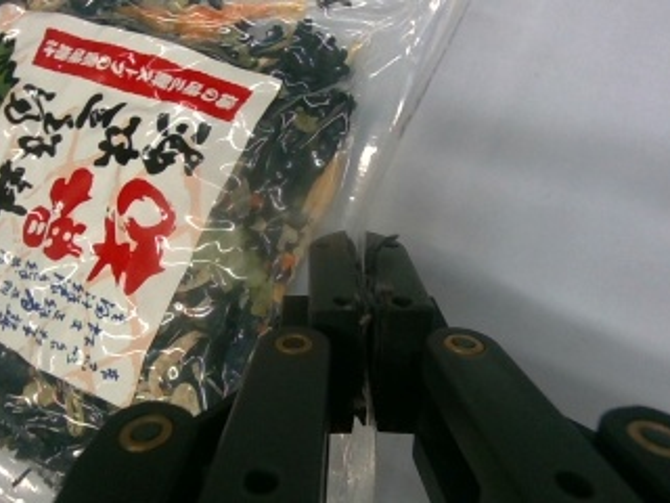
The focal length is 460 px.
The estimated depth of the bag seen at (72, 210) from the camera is 0.15 meters.
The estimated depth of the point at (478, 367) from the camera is 0.07 meters.
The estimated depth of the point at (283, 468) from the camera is 0.05 meters.
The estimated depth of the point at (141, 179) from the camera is 0.15 meters.
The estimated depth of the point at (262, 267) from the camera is 0.14 meters.
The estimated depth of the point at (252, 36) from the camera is 0.16 meters.
